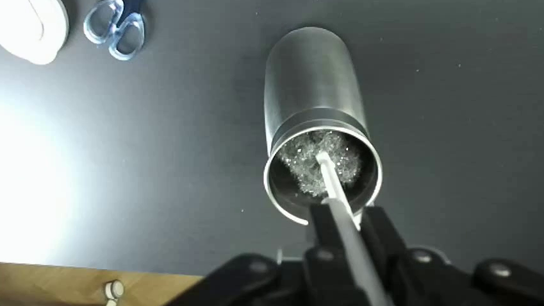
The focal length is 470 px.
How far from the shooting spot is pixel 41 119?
0.576 m

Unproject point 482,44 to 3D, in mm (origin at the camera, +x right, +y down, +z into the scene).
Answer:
(227, -116, 522)

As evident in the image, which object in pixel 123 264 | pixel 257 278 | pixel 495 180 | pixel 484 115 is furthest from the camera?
pixel 123 264

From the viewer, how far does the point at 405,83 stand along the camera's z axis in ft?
1.785

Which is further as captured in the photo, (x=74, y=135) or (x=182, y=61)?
(x=74, y=135)

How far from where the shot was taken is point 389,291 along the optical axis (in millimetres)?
136

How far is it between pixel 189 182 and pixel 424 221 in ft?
1.052

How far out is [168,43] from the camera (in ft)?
1.731

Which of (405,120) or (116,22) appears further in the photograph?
(405,120)

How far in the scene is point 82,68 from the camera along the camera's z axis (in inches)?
21.40

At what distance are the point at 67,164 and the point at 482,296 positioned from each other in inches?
23.34

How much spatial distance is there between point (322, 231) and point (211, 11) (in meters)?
0.412

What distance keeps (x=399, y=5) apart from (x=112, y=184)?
0.413 m

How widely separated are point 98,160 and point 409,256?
54.1cm

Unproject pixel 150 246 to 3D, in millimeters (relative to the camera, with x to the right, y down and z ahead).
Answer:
(-176, 136, 671)

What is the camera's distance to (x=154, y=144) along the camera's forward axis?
589mm

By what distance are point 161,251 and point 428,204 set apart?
38.0 centimetres

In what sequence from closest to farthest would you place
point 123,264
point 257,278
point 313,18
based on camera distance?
point 257,278 → point 313,18 → point 123,264

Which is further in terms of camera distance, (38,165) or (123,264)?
(123,264)

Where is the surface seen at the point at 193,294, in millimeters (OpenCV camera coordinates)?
(-18, 33, 106)

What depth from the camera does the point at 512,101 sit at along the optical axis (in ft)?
1.811

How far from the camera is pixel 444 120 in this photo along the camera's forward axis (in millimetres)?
565

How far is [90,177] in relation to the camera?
24.23 inches
